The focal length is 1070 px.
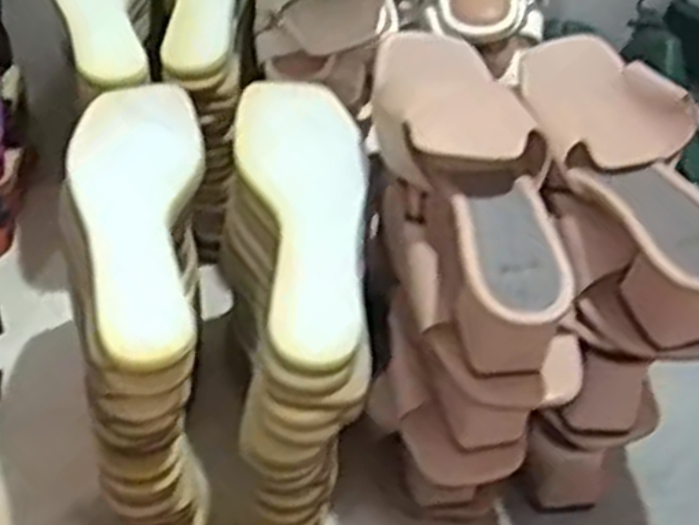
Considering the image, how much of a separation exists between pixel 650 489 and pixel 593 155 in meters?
0.24

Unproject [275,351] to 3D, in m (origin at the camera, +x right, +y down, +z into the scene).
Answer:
(-0.040, 0.048, 0.580)

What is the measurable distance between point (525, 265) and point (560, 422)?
0.476ft

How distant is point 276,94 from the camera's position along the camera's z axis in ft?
2.34

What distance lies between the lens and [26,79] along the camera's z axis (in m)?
0.99

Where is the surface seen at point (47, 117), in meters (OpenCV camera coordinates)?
(-0.287, -0.138, 1.001)

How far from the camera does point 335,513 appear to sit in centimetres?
71.6

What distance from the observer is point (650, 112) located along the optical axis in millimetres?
659

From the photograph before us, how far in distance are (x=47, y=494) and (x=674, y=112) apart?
1.748 ft

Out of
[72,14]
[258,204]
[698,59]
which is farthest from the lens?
[698,59]

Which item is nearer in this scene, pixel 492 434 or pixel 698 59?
pixel 492 434

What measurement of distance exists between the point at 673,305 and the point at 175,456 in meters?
0.30

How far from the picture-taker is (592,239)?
25.75 inches

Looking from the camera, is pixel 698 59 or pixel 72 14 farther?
pixel 698 59

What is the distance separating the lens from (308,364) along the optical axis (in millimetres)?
575

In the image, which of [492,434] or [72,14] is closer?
[492,434]

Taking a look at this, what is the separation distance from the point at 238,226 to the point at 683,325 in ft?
0.92

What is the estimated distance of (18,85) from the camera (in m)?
0.95

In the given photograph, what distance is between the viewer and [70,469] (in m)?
0.83

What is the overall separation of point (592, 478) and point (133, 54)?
0.44 metres

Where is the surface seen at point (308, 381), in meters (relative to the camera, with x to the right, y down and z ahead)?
(-0.022, 0.063, 0.578)

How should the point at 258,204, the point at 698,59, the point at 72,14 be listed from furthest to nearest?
the point at 698,59
the point at 72,14
the point at 258,204

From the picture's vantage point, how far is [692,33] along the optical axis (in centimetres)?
99.6
